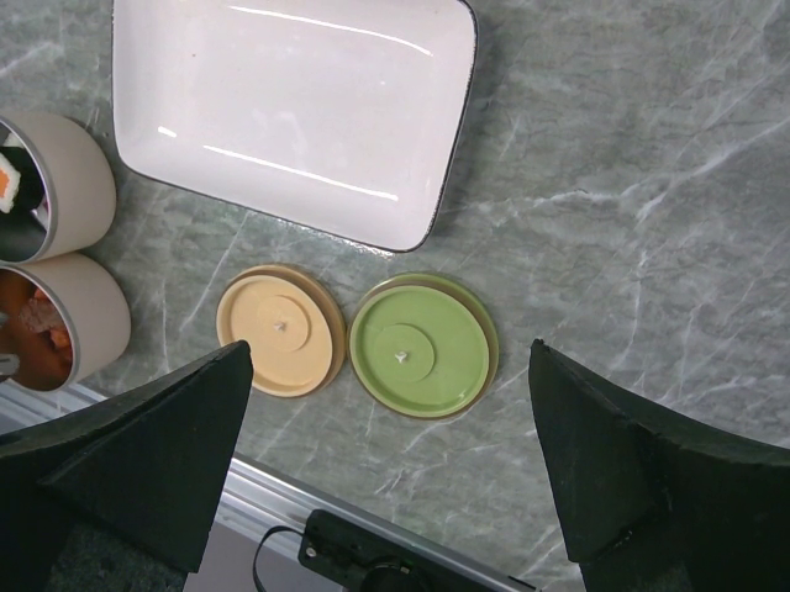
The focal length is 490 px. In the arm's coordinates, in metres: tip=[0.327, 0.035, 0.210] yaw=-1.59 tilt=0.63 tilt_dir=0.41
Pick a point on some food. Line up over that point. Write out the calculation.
Food: pixel (20, 179)
Where the gripper would land: (485, 235)
Gap right in the image ~ -0.346 m
Gap up in the image ~ 0.035 m
Image right, in the arm's axes = (cos(yaw), sin(yaw)) = (cos(-1.59), sin(-1.59)) = (-0.019, -1.000)
Image up, in the arm's axes = (-sin(yaw), cos(yaw)) = (1.000, -0.019)
Move = gap right * image right + gap up * image up = -0.346 * (-0.019, -1.000) + 0.035 * (1.000, -0.019) = (0.042, 0.345) m
New position = tip + move = (0.327, 0.035) + (0.042, 0.345) = (0.369, 0.380) m
Length of the move = sqrt(0.042**2 + 0.345**2) = 0.348 m
Lined up to begin with (within 0.02 m)? 0.348 >= 0.02, so no
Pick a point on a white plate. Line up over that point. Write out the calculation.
White plate: pixel (305, 111)
Where the gripper would land: (485, 235)
Gap right in the image ~ -0.123 m
Gap up in the image ~ 0.081 m
Image right, in the arm's axes = (cos(yaw), sin(yaw)) = (cos(-1.59), sin(-1.59)) = (-0.019, -1.000)
Image up, in the arm's axes = (-sin(yaw), cos(yaw)) = (1.000, -0.019)
Move = gap right * image right + gap up * image up = -0.123 * (-0.019, -1.000) + 0.081 * (1.000, -0.019) = (0.083, 0.121) m
New position = tip + move = (0.327, 0.035) + (0.083, 0.121) = (0.410, 0.156) m
Length of the move = sqrt(0.083**2 + 0.121**2) = 0.147 m
Lined up to begin with (within 0.02 m)? 0.147 >= 0.02, so no
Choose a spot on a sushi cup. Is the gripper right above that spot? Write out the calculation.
Sushi cup: pixel (51, 159)
Where the gripper would land: (485, 235)
Gap right in the image ~ -0.306 m
Gap up in the image ~ 0.050 m
Image right, in the arm's axes = (cos(yaw), sin(yaw)) = (cos(-1.59), sin(-1.59)) = (-0.019, -1.000)
Image up, in the arm's axes = (-sin(yaw), cos(yaw)) = (1.000, -0.019)
Move = gap right * image right + gap up * image up = -0.306 * (-0.019, -1.000) + 0.050 * (1.000, -0.019) = (0.056, 0.305) m
New position = tip + move = (0.327, 0.035) + (0.056, 0.305) = (0.383, 0.340) m
Length of the move = sqrt(0.056**2 + 0.305**2) = 0.310 m
Lined up (within 0.02 m)? 0.310 >= 0.02, so no
